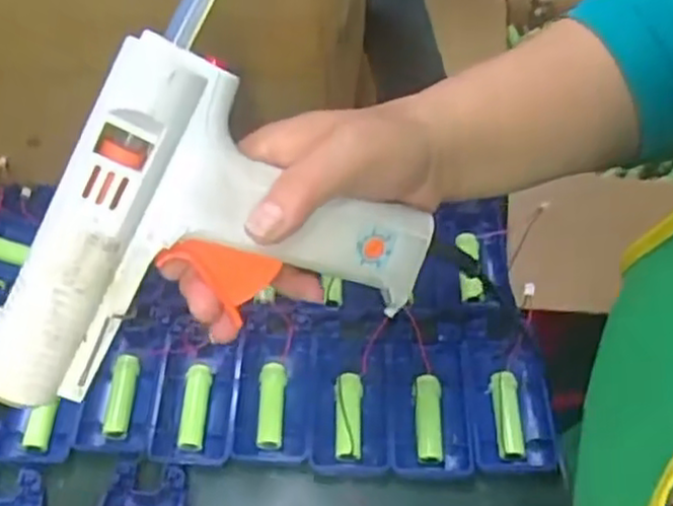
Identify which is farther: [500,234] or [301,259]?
[500,234]

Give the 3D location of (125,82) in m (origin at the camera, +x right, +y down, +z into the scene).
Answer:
(-0.086, -0.069, 0.301)

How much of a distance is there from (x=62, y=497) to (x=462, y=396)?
9.26 inches

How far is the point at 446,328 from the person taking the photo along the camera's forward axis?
1.505 ft

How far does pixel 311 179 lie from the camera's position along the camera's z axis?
31.3 centimetres

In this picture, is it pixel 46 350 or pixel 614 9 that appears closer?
pixel 46 350

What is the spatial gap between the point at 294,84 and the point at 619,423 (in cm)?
25.4

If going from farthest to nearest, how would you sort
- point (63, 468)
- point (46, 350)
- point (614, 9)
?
point (63, 468), point (614, 9), point (46, 350)

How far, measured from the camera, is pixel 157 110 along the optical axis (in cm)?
30.1

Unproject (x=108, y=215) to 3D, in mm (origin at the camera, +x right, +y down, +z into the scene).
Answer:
(-97, -16, 314)

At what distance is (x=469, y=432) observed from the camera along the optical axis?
0.426 m

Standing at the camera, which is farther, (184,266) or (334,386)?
(334,386)

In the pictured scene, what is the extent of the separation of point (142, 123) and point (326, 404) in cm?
20.7

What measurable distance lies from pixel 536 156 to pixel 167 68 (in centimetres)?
19.5

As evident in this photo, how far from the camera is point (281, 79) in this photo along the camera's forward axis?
43.2cm

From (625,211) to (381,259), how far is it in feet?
1.147

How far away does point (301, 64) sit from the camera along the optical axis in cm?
42.8

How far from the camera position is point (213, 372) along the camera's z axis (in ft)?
1.492

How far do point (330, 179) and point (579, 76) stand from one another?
0.146 m

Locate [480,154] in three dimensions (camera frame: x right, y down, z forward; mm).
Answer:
(71, -48, 369)

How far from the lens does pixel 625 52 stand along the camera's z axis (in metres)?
0.372

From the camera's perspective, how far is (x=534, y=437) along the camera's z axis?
1.399 ft

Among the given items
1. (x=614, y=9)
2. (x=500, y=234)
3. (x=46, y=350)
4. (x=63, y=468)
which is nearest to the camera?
(x=46, y=350)
